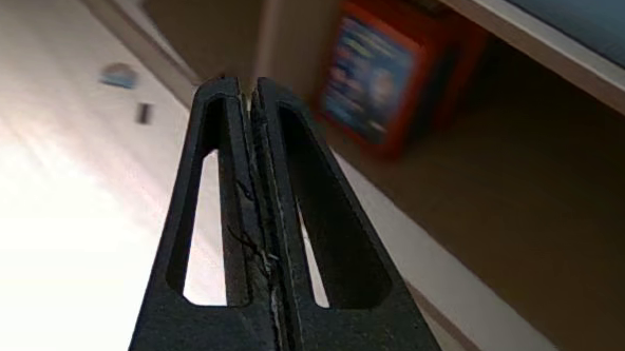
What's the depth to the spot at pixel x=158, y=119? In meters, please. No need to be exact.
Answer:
Maybe 1.06 m.
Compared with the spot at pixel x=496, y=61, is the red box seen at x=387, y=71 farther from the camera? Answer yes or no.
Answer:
no
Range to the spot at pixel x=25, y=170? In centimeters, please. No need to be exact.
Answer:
Close to 94 cm.
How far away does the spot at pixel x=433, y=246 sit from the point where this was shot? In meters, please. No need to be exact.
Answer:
Around 0.89 m.
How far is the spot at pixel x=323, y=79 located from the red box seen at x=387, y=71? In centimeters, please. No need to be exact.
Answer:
About 12 cm, straight-line.
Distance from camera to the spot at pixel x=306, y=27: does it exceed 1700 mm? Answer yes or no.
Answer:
no
